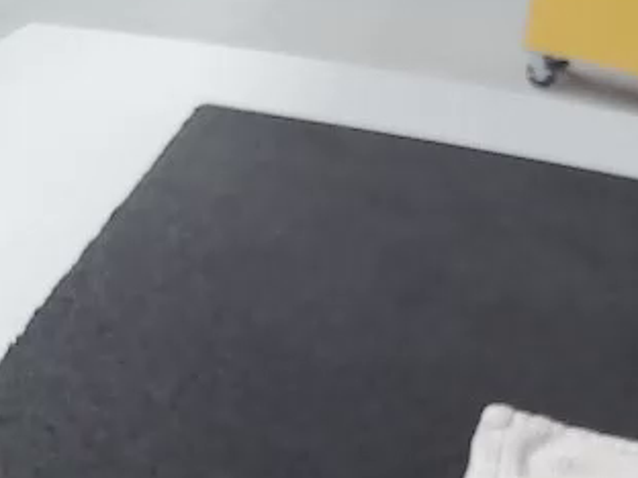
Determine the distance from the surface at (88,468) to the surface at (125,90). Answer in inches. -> 20.8
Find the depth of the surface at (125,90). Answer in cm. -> 92.3
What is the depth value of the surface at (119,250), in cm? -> 63.8
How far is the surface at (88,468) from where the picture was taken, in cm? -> 44.6
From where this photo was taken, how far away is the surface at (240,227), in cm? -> 68.5
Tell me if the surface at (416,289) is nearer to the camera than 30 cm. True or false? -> False
